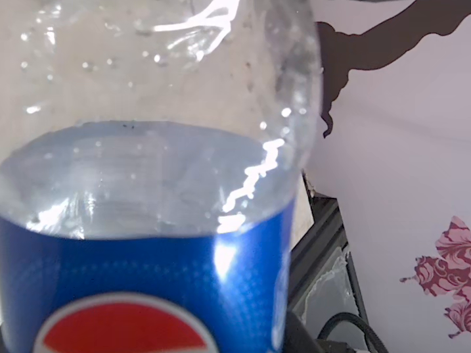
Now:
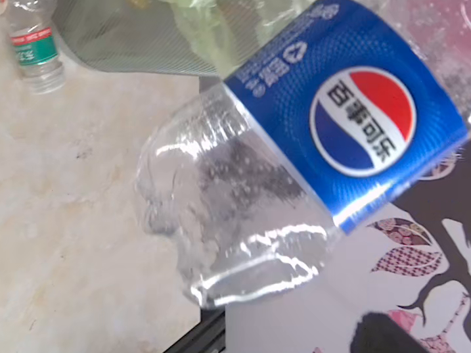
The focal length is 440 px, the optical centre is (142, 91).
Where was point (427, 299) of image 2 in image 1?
out of view
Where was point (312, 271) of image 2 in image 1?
moved
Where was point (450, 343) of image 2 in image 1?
out of view
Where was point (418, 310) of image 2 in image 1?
out of view
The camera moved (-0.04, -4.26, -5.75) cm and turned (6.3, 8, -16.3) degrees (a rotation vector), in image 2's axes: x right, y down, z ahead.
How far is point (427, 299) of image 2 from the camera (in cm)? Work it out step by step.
In image 1: out of view, so can't triangulate
Depth ≈ 58.9 cm
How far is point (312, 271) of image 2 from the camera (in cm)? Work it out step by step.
In image 1: it moved, so can't triangulate
Depth ≈ 12.6 cm
